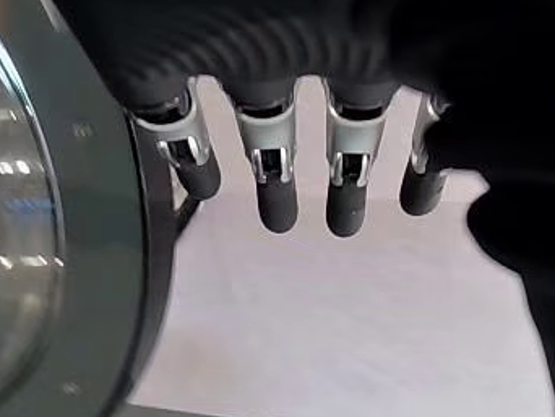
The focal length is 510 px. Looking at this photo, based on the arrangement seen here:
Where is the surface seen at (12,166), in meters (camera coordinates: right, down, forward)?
(-0.140, -0.020, 0.292)

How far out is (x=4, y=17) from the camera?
271 millimetres

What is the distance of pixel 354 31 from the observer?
7.8 cm

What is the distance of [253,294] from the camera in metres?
1.04

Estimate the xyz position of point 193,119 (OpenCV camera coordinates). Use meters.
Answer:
(-0.021, -0.022, 0.139)

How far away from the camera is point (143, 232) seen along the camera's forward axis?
282 mm

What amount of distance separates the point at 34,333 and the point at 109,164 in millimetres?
117

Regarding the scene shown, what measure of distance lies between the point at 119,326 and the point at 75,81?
0.13 metres

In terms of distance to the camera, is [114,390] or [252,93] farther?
[114,390]

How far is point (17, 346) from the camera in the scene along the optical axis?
0.31 metres

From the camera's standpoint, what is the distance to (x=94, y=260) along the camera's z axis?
0.29m

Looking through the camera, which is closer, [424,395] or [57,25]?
[57,25]

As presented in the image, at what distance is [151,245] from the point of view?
0.930ft

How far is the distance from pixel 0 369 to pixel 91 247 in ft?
0.36

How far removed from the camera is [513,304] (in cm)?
97.9

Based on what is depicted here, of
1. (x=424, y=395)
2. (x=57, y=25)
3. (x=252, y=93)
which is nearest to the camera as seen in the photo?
(x=252, y=93)

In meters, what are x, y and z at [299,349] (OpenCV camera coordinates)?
(0.041, 0.267, 0.933)

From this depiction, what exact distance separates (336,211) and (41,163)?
0.17 metres

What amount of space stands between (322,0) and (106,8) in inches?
1.24

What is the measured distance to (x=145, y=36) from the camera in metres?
0.09

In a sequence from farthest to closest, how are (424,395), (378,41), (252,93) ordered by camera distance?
(424,395)
(252,93)
(378,41)

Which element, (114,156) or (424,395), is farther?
(424,395)

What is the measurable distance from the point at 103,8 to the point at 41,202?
0.23 m
